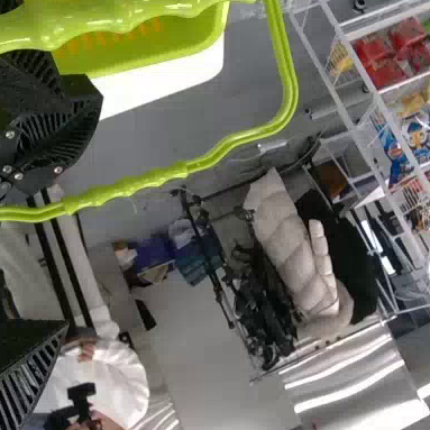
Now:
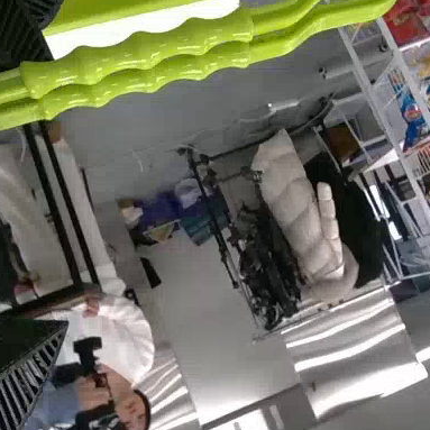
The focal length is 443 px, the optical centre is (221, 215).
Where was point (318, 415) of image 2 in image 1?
out of view
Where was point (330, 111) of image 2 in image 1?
[318, 150]
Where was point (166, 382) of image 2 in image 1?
[162, 429]
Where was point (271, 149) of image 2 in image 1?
[262, 188]
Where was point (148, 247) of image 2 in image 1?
[143, 289]
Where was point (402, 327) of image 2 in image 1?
[401, 363]
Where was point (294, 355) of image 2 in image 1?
[293, 396]
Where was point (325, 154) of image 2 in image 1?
[314, 191]
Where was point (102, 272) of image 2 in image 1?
[96, 315]
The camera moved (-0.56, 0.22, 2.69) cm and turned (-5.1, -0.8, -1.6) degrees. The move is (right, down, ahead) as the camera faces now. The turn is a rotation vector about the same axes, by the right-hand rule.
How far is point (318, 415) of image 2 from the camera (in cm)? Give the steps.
Same point in image 1: out of view, so can't triangulate
Depth ~ 366.2 cm
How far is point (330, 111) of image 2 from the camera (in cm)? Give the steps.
Same point in image 1: (318, 150)
Lens distortion: small
Without the rotation = (318, 150) rotated by (5.1, 0.8, 1.6) degrees = (329, 112)
Disparity in x = 329 - 330 = -1 px, too small to triangulate
Depth ~ 366.8 cm
